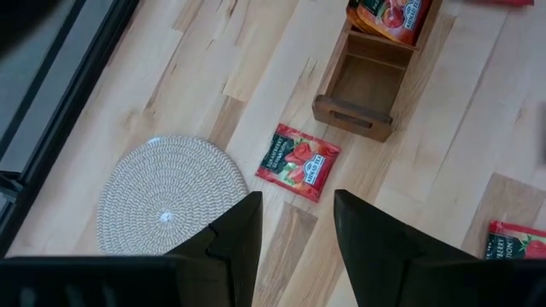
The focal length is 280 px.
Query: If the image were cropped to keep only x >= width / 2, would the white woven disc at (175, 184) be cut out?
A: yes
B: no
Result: A
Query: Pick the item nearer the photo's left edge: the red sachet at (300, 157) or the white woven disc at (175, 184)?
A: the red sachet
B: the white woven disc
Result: B
